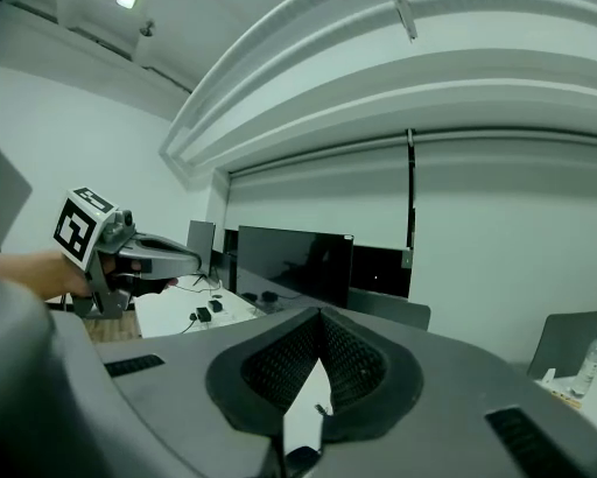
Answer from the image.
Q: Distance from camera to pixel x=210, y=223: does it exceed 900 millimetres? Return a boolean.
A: true
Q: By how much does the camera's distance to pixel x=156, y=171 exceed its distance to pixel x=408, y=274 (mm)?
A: 1181 millimetres
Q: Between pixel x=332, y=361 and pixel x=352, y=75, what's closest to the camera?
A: pixel x=332, y=361
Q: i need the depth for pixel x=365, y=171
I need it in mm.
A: 916 millimetres
